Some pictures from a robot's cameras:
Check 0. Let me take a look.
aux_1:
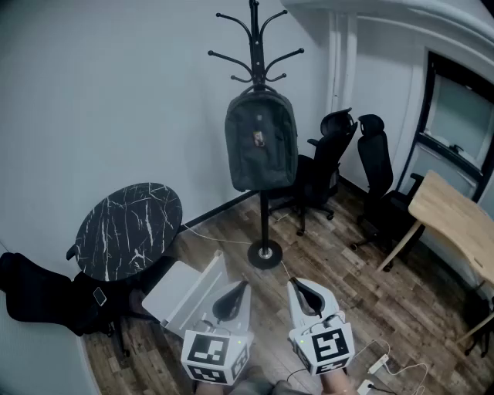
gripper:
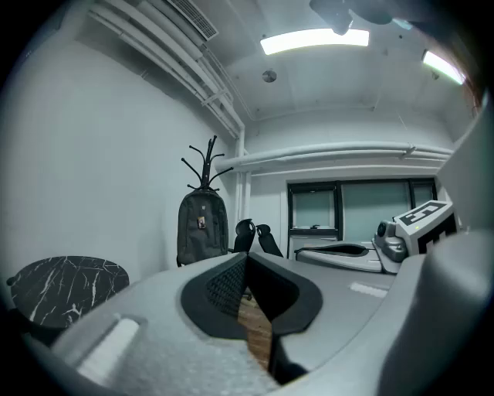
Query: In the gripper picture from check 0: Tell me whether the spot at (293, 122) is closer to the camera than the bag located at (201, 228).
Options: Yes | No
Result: No
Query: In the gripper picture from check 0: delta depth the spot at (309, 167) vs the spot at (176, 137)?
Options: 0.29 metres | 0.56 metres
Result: 0.56 metres
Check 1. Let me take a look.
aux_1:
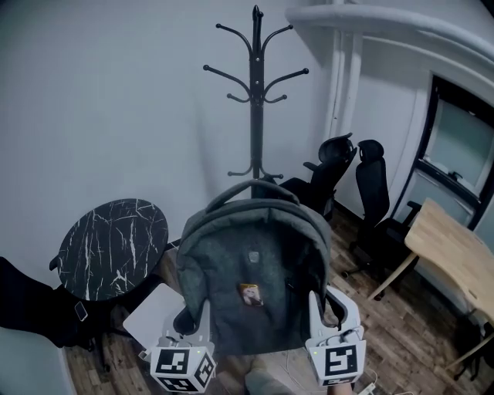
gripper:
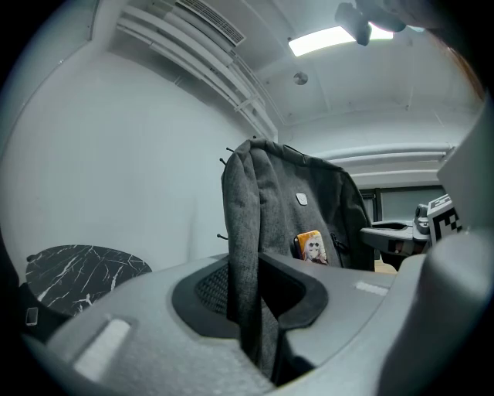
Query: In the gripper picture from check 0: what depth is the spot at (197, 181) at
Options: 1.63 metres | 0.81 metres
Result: 1.63 metres
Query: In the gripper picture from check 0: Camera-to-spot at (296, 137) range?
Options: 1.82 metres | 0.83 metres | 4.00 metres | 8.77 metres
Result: 1.82 metres
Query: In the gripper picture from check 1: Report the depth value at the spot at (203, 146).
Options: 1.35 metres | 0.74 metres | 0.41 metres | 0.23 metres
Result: 1.35 metres
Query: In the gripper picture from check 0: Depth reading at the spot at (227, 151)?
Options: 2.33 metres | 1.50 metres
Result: 2.33 metres
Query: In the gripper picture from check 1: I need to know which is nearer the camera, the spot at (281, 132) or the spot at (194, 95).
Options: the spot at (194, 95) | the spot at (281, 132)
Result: the spot at (194, 95)
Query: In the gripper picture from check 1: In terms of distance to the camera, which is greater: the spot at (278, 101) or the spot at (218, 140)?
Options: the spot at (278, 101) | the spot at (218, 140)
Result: the spot at (278, 101)
